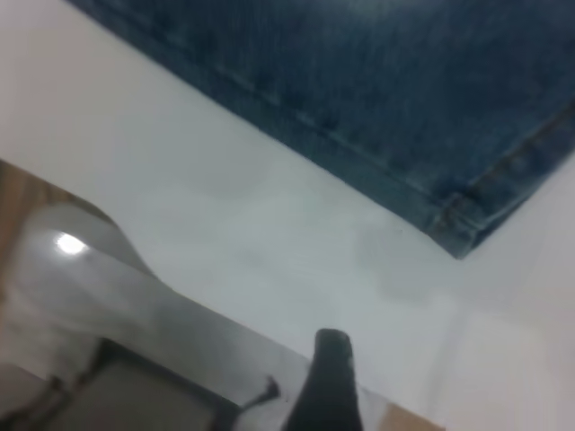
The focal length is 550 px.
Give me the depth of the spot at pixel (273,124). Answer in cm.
26.3
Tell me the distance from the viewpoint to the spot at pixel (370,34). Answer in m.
0.244
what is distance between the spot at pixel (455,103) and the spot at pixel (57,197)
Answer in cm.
21.3
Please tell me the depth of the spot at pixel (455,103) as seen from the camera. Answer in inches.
9.5
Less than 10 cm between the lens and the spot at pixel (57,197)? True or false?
False
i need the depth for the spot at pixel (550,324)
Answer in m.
0.253
